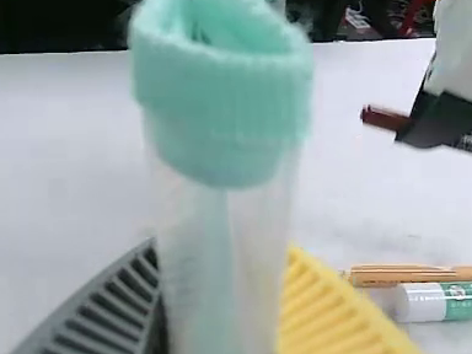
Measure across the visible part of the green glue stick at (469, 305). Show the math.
Actual size ≈ 1.9 cm
Edges: (469, 282), (470, 319)
Size in pixels = √((470 − 469)² + (319 − 282)²) = 37 px
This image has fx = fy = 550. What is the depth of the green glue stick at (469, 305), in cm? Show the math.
Distance = focal length × actual size / size in pixels = 550 × 1.9 / 37 = 28.2 cm
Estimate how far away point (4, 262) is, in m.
0.30
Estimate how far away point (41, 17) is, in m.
0.63
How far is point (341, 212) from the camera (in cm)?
34.6
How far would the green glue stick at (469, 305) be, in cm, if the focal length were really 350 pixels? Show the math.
Distance = focal length × actual size / size in pixels = 350 × 1.9 / 37 = 18.0 cm
